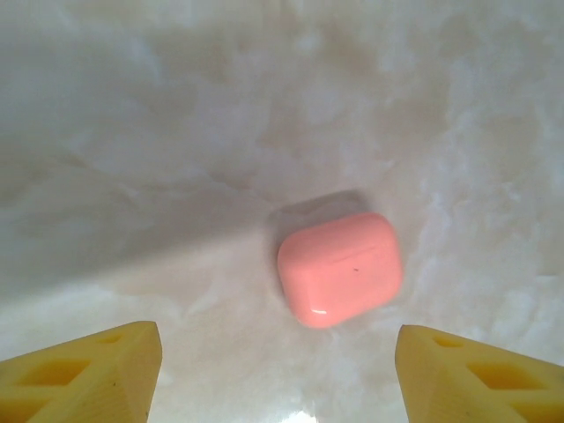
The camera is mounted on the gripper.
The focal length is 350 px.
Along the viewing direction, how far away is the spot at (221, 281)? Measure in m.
It's about 0.152 m away.
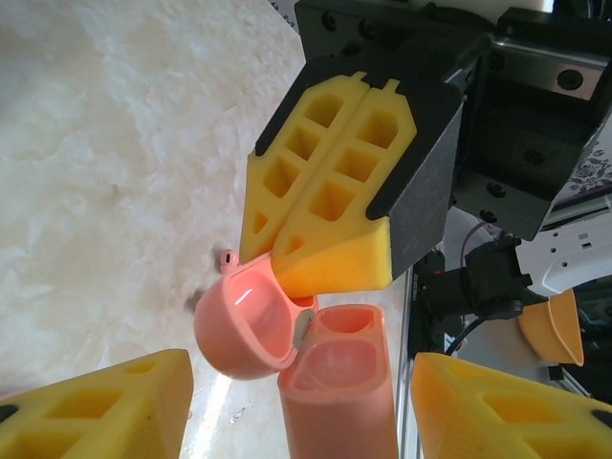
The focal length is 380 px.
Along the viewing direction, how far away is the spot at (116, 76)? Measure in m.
It's about 0.311 m away.
